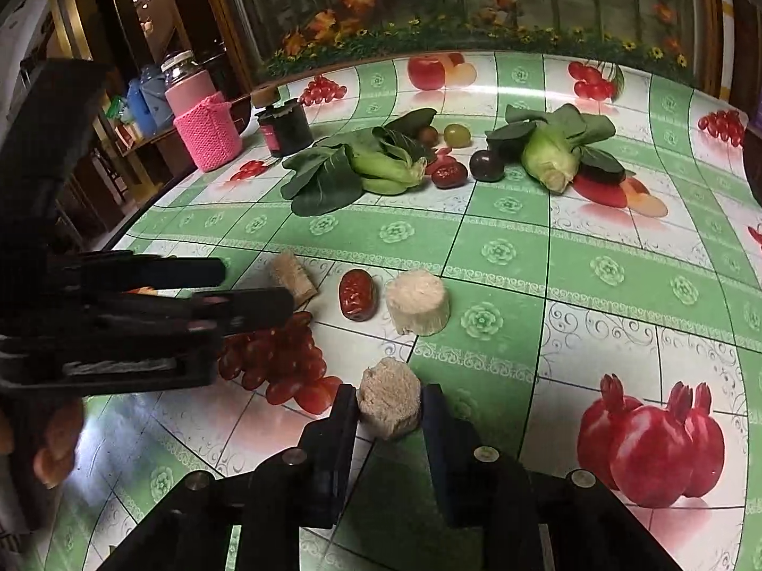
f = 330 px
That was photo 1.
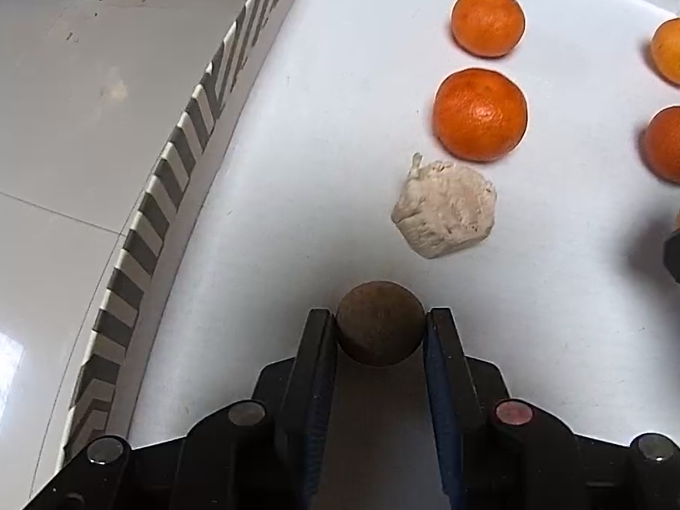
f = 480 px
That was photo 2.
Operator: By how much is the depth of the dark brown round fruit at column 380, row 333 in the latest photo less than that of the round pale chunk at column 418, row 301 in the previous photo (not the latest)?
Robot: 0.034 m
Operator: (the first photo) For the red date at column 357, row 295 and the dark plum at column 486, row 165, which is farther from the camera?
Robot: The dark plum
